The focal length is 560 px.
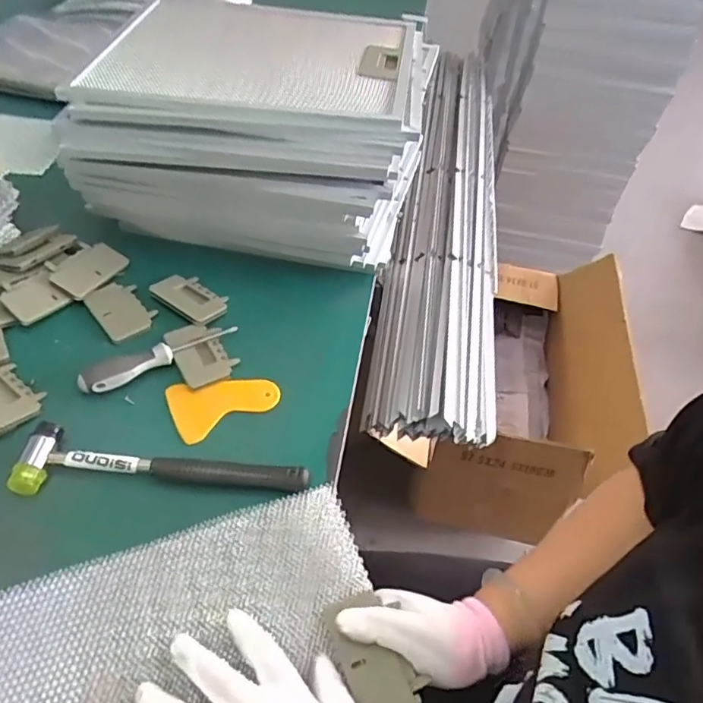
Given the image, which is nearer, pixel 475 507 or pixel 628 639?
pixel 628 639

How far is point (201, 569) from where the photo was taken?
0.433 metres

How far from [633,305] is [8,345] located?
1.681 metres

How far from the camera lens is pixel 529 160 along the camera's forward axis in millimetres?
1485

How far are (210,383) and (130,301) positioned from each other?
0.516ft

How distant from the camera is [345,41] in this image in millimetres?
758

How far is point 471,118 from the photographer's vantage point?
1297 mm

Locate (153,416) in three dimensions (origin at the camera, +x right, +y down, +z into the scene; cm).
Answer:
(-18.7, 6.1, 52.8)

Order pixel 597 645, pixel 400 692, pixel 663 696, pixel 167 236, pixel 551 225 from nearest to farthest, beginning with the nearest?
1. pixel 663 696
2. pixel 597 645
3. pixel 400 692
4. pixel 167 236
5. pixel 551 225

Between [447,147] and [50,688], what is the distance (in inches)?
41.41

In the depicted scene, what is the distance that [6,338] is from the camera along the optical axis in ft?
1.872

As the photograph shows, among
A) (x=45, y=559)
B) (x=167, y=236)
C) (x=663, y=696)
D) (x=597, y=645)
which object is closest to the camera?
(x=663, y=696)

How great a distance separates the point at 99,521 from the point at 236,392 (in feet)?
0.544

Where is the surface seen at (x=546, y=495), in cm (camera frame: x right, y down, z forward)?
(31.3, 23.1, 89.8)

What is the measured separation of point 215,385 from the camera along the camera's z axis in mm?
546

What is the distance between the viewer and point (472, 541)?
118.3cm

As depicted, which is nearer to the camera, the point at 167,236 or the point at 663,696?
the point at 663,696

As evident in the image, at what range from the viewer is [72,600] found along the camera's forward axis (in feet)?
1.352

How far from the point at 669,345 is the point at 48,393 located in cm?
171.3

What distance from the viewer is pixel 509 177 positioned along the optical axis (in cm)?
151.6

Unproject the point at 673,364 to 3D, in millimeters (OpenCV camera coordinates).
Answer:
(974, 38, 1688)

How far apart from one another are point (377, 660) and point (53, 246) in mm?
556

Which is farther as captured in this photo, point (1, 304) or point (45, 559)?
point (1, 304)
